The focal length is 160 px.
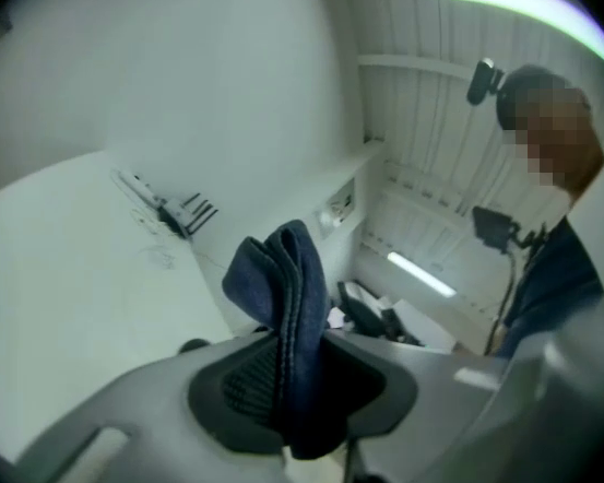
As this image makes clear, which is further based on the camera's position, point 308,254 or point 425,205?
point 425,205

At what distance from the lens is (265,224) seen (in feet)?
4.285

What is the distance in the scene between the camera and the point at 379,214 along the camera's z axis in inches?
99.54

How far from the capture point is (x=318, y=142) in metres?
1.257

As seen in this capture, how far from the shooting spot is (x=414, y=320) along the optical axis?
3232 millimetres

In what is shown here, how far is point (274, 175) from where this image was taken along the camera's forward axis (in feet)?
3.768

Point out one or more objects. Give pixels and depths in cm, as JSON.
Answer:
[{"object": "cloth", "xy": [286, 279], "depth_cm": 10.4}]

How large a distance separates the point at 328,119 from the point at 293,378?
5.182ft

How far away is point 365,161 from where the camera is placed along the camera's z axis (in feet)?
4.948

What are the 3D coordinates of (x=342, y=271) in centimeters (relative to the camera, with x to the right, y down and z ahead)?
(82.2, 60.4, 326.8)

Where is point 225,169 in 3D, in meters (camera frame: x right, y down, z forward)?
(-0.454, -0.438, 0.894)

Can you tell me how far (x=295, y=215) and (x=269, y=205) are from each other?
0.722 feet

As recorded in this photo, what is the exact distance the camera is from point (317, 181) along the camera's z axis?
1.421 metres

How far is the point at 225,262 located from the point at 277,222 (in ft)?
1.719

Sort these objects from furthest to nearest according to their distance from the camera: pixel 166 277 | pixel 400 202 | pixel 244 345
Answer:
1. pixel 400 202
2. pixel 166 277
3. pixel 244 345

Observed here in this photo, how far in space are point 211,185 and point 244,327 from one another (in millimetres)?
1444

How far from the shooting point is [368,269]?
369.3 centimetres
